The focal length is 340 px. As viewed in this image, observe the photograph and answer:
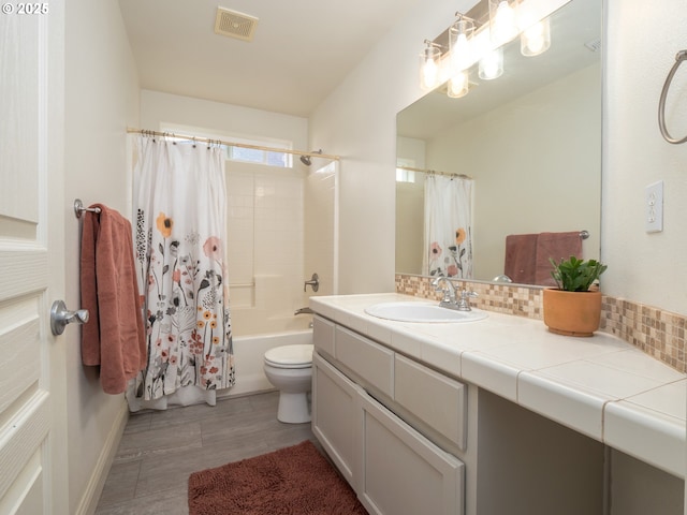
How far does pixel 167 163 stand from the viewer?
2.40 meters

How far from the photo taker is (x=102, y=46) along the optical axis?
1630 millimetres

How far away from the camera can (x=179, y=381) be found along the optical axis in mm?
2342

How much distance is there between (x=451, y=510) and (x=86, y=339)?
1384 mm

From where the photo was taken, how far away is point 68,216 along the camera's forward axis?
46.8 inches

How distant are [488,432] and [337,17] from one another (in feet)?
7.46

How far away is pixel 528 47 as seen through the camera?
134 cm

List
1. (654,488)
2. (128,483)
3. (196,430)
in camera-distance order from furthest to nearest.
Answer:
1. (196,430)
2. (128,483)
3. (654,488)

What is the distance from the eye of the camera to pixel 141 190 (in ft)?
7.62

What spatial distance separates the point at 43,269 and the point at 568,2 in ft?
5.83

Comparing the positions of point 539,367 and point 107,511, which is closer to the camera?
point 539,367

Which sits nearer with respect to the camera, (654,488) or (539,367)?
(539,367)

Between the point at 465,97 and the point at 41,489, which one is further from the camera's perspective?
the point at 465,97

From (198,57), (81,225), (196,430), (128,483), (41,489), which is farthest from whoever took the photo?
(198,57)

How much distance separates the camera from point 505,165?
1.45 metres

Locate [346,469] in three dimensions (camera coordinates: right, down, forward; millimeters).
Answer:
(12, 917, 1449)

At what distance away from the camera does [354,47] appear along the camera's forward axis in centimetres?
234

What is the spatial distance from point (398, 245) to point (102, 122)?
1691mm

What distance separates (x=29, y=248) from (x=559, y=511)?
1485 millimetres

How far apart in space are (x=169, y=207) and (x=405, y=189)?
1.65 m

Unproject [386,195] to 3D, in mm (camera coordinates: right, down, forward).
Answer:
(283, -402, 2182)

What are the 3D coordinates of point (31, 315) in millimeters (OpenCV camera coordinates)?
(-620, 116, 667)

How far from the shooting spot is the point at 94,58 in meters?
1.51
